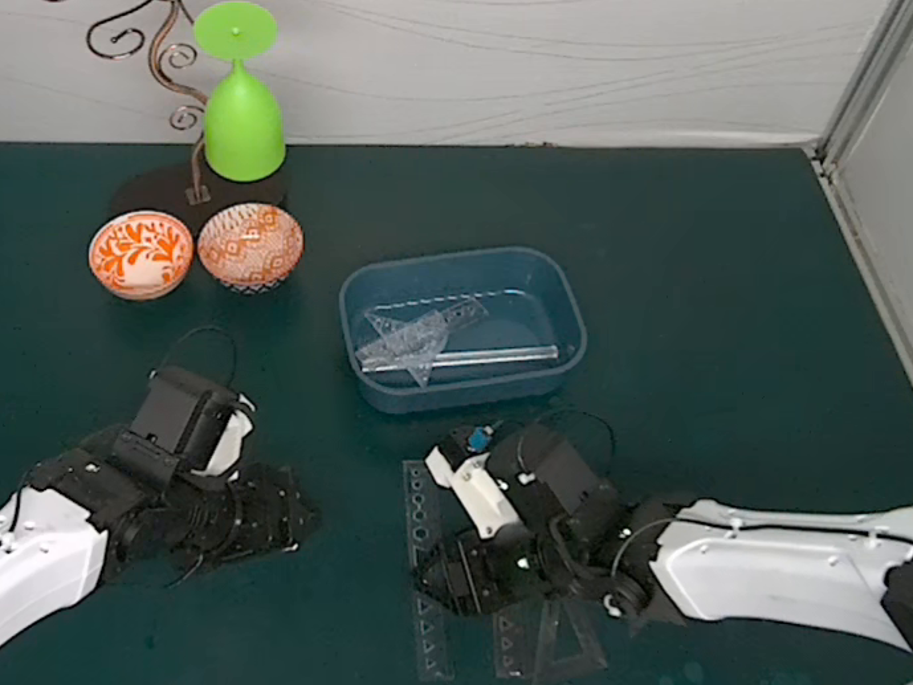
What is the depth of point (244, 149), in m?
0.964
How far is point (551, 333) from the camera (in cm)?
105.1
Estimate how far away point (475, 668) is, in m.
0.832
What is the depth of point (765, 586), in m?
0.570
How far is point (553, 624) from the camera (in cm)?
86.2
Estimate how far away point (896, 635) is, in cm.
47.4
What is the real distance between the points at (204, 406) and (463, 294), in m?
0.463
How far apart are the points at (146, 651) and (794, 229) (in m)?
0.863
